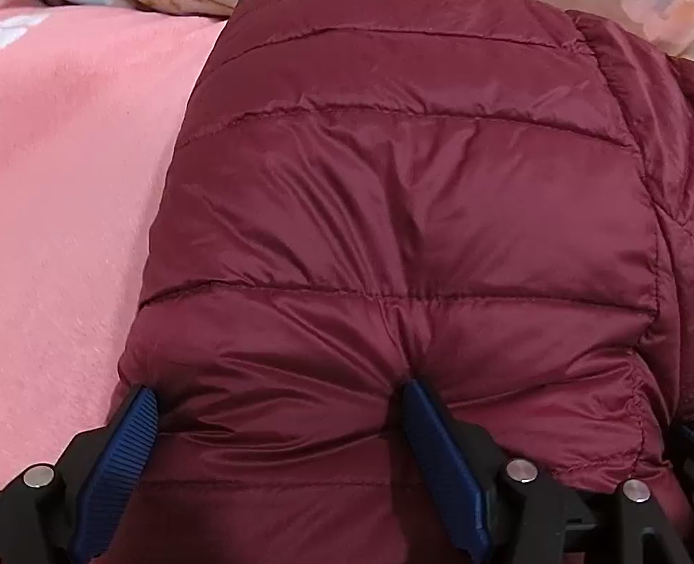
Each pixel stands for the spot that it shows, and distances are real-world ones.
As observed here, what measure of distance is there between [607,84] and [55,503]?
0.683 ft

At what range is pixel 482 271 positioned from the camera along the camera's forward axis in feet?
0.361

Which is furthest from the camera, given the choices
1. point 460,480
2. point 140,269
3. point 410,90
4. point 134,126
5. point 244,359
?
point 134,126

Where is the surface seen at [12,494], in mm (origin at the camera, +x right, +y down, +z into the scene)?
(-58, 40, 53)

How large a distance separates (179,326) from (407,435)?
0.211 feet

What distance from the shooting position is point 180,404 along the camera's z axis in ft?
0.333

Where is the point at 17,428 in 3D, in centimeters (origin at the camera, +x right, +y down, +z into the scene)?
(-13.2, 6.3, 13.2)

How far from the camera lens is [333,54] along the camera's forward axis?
13.7 centimetres

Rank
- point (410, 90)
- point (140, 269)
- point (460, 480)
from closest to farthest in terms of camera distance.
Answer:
point (460, 480), point (410, 90), point (140, 269)

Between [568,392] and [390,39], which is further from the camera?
[390,39]

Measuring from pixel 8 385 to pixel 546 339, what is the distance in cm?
20.7

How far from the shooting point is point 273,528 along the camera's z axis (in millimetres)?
87

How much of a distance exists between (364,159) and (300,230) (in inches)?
1.08

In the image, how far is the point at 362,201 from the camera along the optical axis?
11.5 cm

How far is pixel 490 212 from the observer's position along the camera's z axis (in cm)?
11.1

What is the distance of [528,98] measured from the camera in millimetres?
125

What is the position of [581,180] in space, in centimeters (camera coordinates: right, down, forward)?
(7.2, -2.9, 11.4)

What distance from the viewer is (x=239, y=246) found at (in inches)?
4.39

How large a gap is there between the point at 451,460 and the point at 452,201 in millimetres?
65

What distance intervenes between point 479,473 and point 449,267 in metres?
0.053

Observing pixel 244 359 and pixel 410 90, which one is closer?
pixel 244 359

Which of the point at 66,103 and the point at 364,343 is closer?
the point at 364,343

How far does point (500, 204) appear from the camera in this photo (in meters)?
0.111
